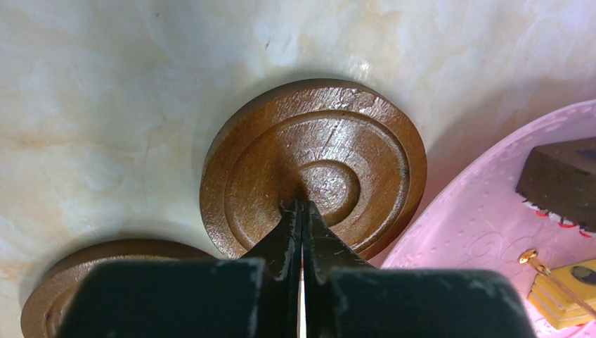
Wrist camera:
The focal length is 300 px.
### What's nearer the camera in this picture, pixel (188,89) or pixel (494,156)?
pixel (188,89)

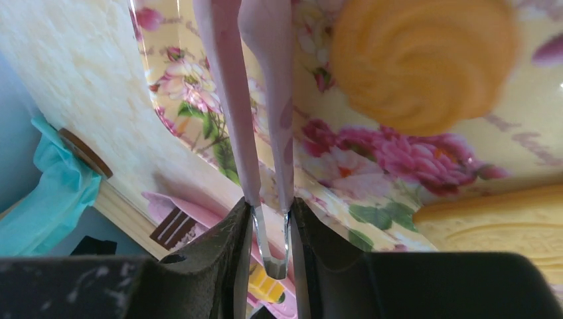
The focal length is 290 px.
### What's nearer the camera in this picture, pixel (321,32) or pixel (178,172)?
pixel (321,32)

